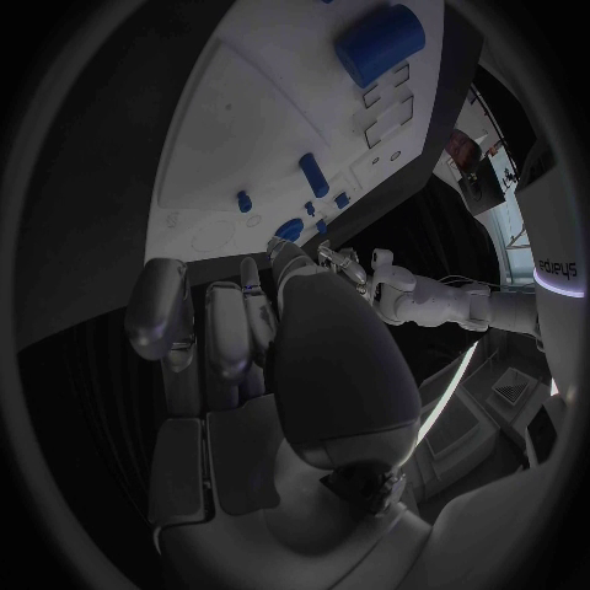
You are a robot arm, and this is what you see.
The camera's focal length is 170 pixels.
1. Estimate how far point <213, 255> lies from point <332, 169> in the physical scene.
21.6 cm
2. Is it point <253, 230> or point <283, 118> that's farther from the camera?
point <253, 230>
3. In the actual world, point <283, 118> is how far from point <253, 121>?
2.4 cm
4. Point <364, 149> and point <253, 230>: distance?
20.1 cm
5. From the camera's viewpoint, is point <364, 149> closer in than point <213, 255>?
yep
